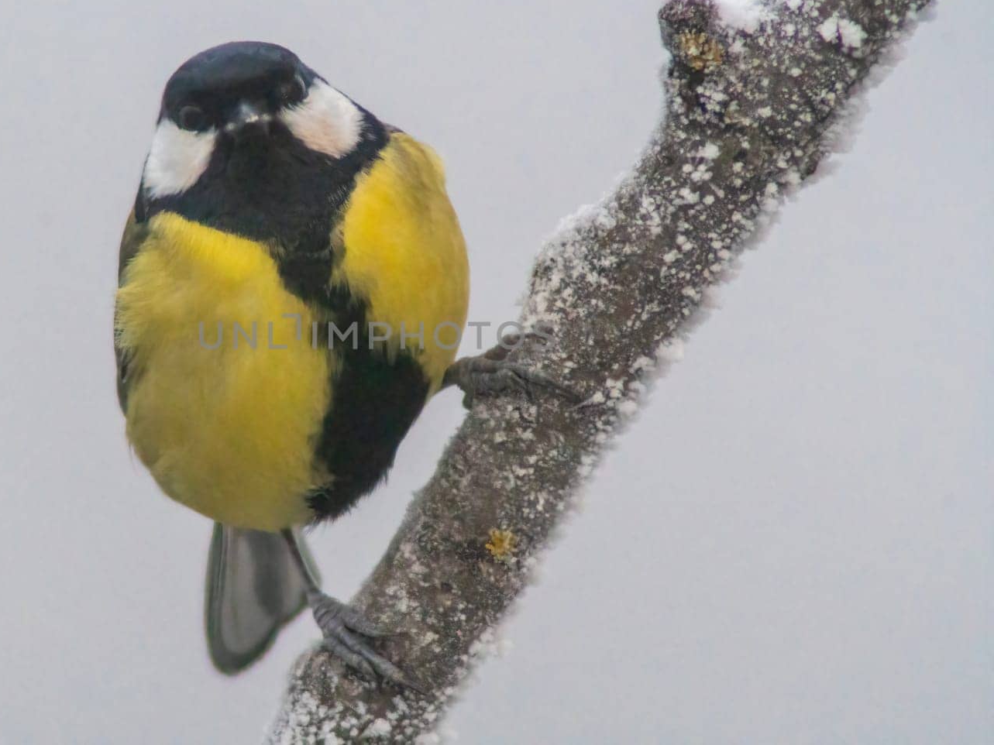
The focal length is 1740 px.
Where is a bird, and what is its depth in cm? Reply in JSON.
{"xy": [283, 329], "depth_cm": 23.9}
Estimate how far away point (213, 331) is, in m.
0.241
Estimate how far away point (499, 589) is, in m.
0.245
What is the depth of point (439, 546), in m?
0.247
